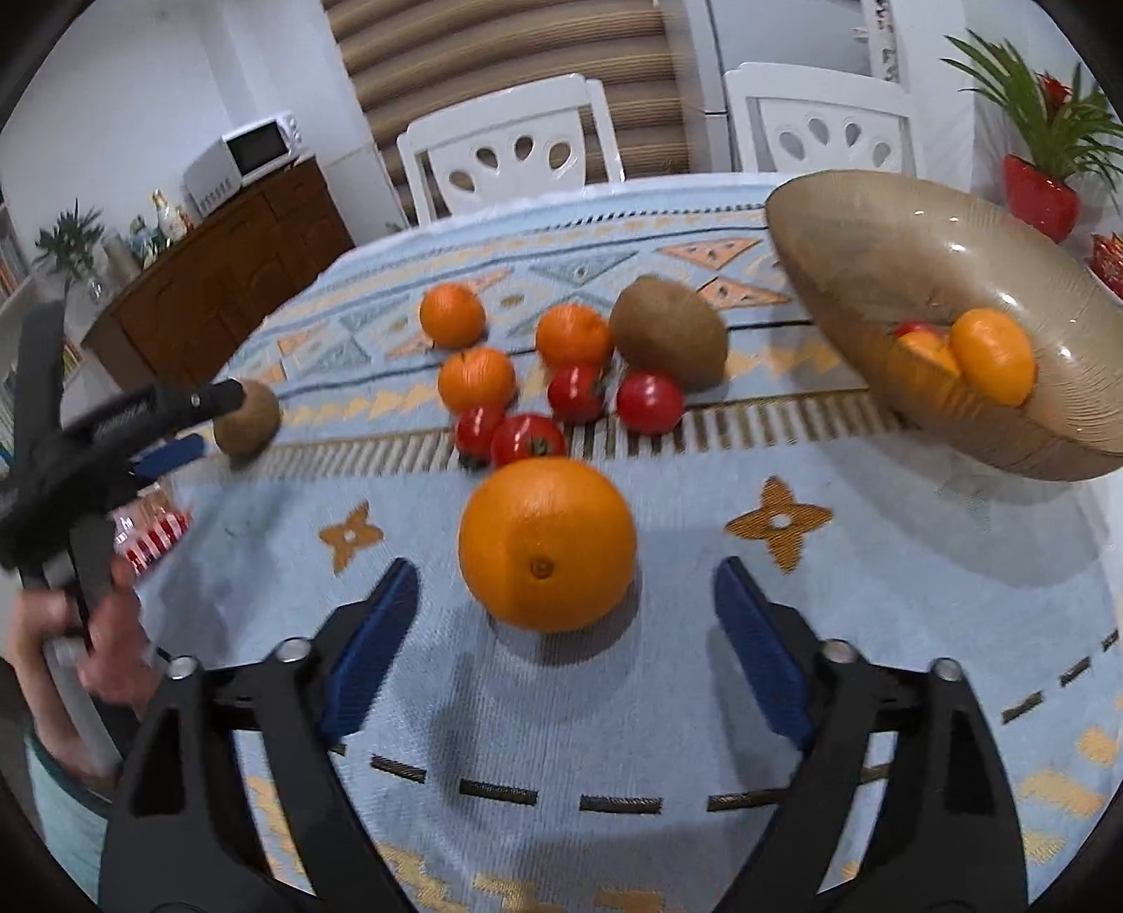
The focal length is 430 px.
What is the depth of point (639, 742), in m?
0.115
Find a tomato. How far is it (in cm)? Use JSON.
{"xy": [649, 401], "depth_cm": 18.4}
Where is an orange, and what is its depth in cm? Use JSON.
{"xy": [547, 534], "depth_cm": 12.0}
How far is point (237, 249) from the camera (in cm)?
101.8
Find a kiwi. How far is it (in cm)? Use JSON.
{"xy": [665, 331], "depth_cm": 18.4}
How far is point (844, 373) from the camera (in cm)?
19.1
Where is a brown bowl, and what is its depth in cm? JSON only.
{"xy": [875, 251], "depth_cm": 22.6}
